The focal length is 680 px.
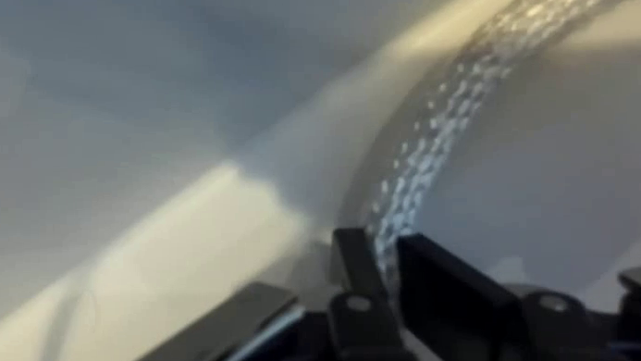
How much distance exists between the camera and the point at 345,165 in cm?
18.4

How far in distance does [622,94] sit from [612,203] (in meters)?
0.03

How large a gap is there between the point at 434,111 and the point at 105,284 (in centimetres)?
10.4

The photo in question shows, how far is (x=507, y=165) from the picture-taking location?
0.592 feet

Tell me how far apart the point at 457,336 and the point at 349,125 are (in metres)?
0.06

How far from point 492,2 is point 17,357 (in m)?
0.17

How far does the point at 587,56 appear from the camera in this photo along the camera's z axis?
0.582 ft

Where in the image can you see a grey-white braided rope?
[538, 10]

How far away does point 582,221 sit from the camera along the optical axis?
18.0 centimetres

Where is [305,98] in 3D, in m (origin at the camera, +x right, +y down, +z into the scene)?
(-0.004, -0.022, 0.184)

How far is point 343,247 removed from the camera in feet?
0.52

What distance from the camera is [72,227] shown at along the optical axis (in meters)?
0.18

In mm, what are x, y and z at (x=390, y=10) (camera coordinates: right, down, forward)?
(17, -42, 171)

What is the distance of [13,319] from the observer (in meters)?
0.20

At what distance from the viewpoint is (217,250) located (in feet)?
0.62
